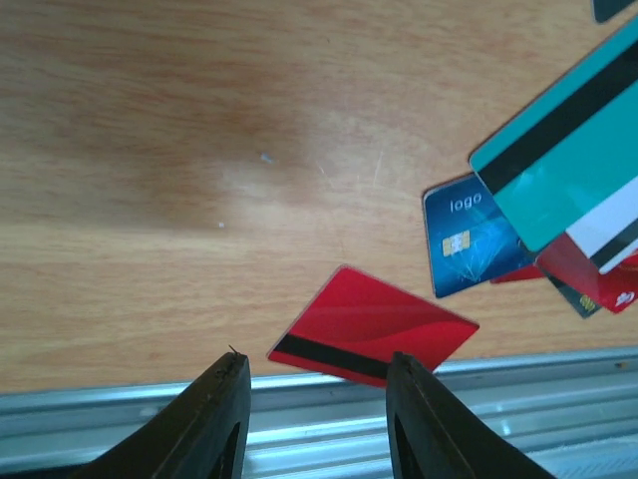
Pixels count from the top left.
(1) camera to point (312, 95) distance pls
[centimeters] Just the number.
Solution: 10.2
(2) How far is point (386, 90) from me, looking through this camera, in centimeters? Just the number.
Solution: 10.6
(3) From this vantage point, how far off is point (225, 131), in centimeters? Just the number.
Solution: 10.2
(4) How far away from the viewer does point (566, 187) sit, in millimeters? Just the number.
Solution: 137
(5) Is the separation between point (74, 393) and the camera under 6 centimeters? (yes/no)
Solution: No.
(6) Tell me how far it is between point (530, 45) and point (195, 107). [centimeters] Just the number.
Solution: 9.3
